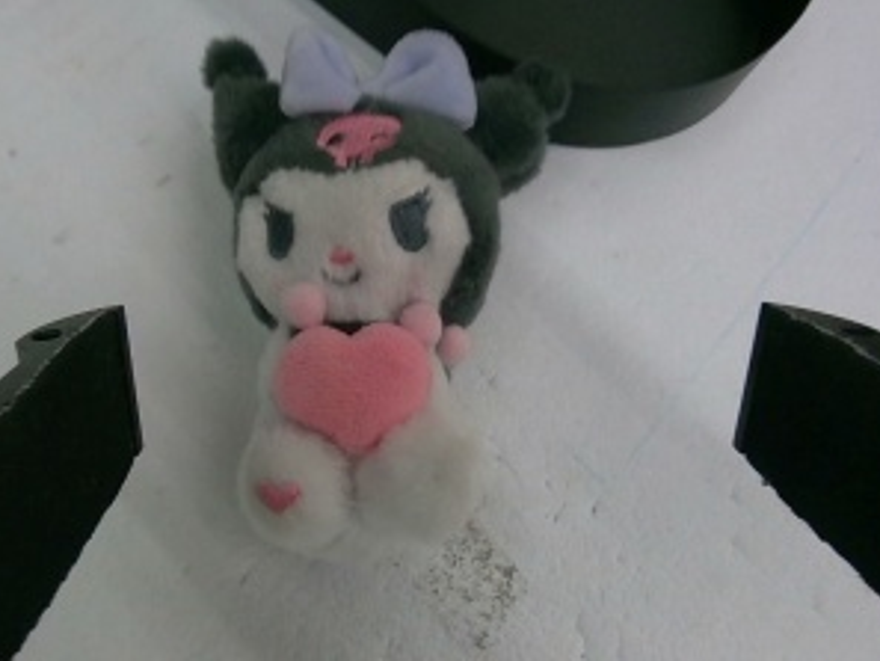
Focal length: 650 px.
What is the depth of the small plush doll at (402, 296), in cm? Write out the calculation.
Real size: about 10.6 cm
Edge pixels: (384, 66), (423, 542)
Size in the image = sqrt((423 - 384)^2 + (542 - 66)^2) = 478 px
Depth = focal length * real size / size in the image = 650 * 10.6 / 478 = 14.4 cm
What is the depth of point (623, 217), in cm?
19.8
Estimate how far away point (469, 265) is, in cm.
13.6
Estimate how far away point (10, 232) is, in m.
0.178
